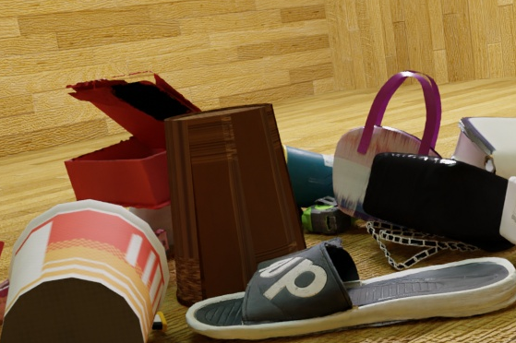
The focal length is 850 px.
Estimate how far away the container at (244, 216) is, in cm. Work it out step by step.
Opposite edges: (200, 112), (242, 291)
Real size ≈ 17.1 cm
Apparent size = √((242 - 200)² + (291 - 112)²) = 184 px
Distance from the camera = focal length × real size / apparent size = 850 × 17.1 / 184 = 79.0 cm
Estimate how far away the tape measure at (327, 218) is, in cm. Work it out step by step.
Opposite edges: (301, 219), (353, 219)
Real size ≈ 6.2 cm
Apparent size = 353 - 301 = 52 px
Distance from the camera = focal length × real size / apparent size = 850 × 6.2 / 52 = 101.3 cm
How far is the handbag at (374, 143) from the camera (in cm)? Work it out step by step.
Opposite edges: (437, 87), (340, 207)
Real size ≈ 17.2 cm
Apparent size = √((437 - 340)² + (207 - 87)²) = 154 px
Distance from the camera = focal length × real size / apparent size = 850 × 17.2 / 154 = 94.9 cm
